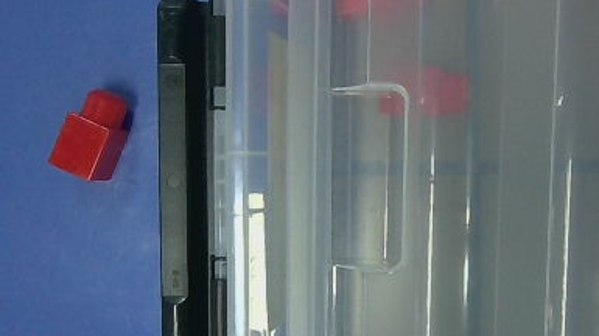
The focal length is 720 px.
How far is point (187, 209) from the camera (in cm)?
34.7
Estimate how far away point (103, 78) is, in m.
0.492
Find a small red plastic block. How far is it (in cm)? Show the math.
Pixel: (92, 137)
Edges: (76, 176), (112, 92)
Apparent size = √((112 - 76)² + (176 - 92)²) = 91 px
Physical size ≈ 6.0 cm
Distance = focal length · physical size / apparent size = 720 · 6.0 / 91 = 47.5 cm
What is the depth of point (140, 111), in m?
0.493
